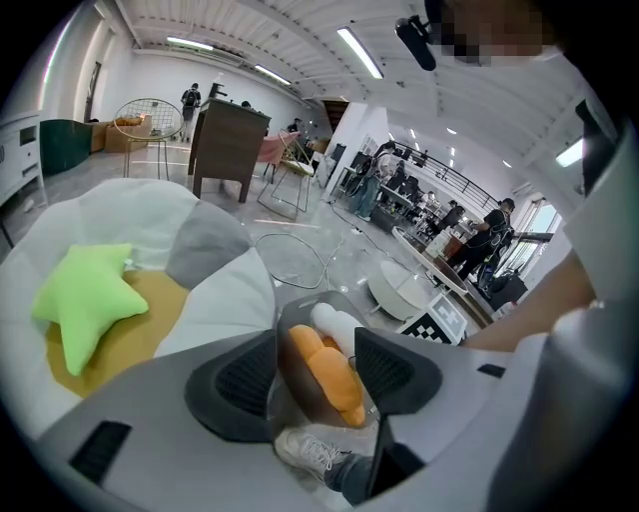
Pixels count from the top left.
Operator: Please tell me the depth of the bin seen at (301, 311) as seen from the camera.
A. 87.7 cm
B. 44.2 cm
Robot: B
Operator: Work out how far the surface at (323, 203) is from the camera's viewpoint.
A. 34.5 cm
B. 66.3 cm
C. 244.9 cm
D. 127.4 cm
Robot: C
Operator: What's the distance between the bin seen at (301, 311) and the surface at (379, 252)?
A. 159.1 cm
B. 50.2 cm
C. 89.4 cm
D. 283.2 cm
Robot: A
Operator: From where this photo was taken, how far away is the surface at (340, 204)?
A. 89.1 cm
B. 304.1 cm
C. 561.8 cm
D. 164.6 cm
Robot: B
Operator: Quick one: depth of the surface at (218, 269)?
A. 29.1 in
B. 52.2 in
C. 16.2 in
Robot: C
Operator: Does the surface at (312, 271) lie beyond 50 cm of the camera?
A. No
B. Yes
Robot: B
